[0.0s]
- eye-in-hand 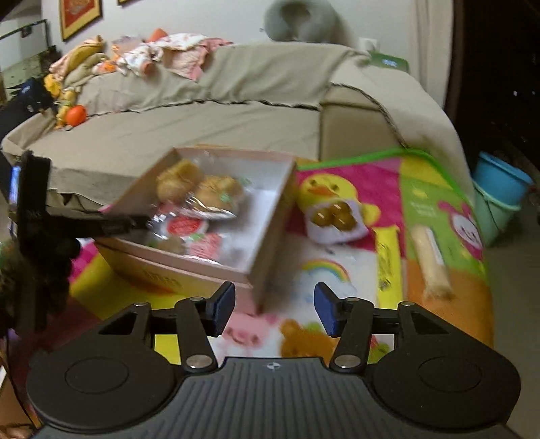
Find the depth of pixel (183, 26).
1.007 metres
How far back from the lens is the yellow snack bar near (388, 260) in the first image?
0.248 metres
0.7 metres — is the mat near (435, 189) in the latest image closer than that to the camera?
Yes
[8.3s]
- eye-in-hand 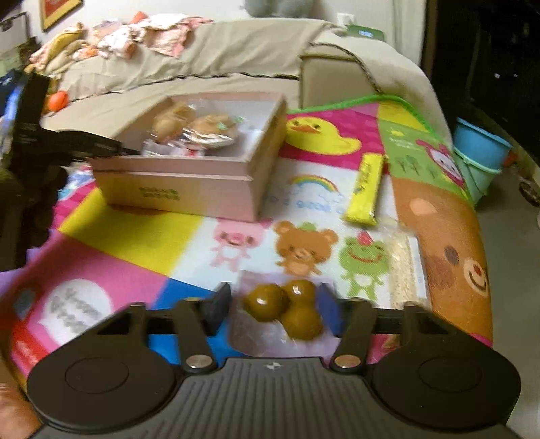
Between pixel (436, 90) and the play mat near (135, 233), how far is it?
0.908 metres
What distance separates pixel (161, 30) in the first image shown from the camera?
1.033 metres
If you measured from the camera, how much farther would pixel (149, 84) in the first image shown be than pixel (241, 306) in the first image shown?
0.850 metres
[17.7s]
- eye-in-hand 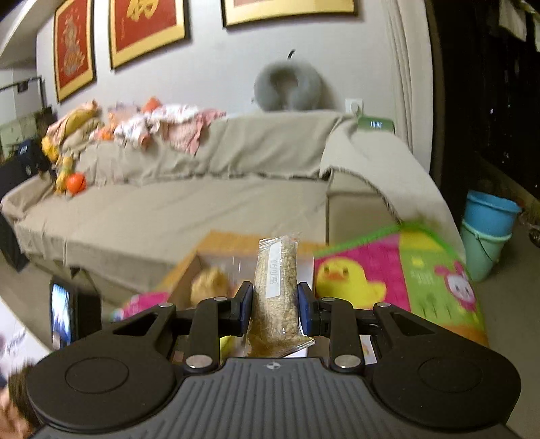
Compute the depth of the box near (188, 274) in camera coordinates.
0.369 metres
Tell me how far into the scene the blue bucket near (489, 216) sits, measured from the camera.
0.794 metres
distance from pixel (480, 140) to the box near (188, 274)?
0.991 metres
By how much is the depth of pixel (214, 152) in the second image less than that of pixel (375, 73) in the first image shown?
0.260 metres
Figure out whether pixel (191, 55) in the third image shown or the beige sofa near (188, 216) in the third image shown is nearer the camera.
The beige sofa near (188, 216) in the third image shown
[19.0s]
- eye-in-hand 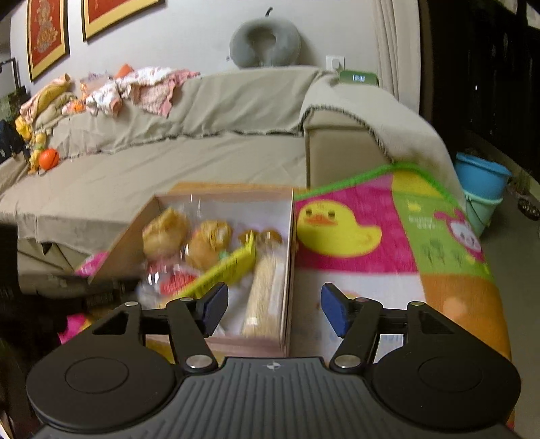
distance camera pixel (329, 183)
0.435 metres
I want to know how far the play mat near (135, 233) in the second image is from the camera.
0.231 metres
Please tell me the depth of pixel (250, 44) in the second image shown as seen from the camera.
0.853 metres
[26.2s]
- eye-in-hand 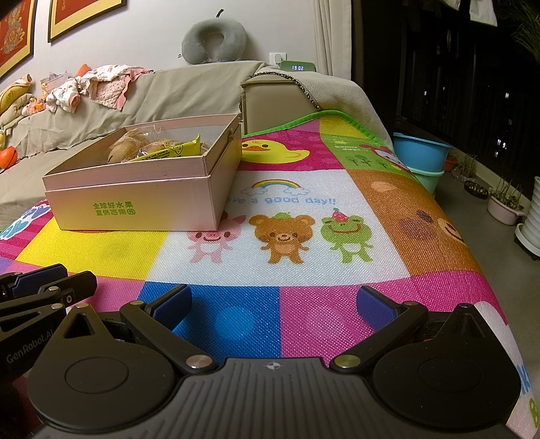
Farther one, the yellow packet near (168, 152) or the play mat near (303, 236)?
The yellow packet
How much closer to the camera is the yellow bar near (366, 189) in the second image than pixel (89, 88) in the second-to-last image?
0.771 metres
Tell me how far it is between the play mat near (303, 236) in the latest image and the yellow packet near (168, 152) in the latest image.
0.182 metres
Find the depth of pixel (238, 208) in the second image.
0.229 metres
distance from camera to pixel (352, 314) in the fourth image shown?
0.088 metres
